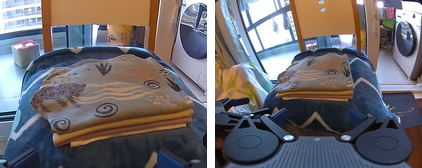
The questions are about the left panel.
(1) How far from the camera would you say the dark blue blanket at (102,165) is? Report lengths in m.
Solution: 0.25
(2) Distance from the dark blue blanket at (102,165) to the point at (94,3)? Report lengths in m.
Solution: 0.48
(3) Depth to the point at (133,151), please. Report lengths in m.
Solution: 0.27
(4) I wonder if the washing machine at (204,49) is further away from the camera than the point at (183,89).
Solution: Yes
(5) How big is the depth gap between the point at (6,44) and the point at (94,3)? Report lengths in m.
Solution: 1.31
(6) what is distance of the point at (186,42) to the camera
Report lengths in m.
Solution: 1.47
